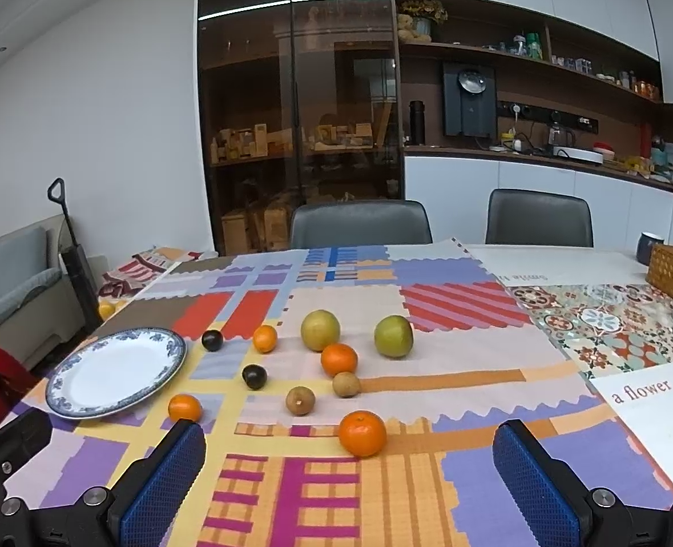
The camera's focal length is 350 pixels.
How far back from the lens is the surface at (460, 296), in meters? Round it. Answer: approximately 0.56 meters
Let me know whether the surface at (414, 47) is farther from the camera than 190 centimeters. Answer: no
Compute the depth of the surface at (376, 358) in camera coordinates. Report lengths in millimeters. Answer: approximately 408 millimeters
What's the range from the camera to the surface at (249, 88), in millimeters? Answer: approximately 1443 millimeters
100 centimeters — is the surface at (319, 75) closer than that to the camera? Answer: no
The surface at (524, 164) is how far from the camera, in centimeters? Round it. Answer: approximately 125 centimeters
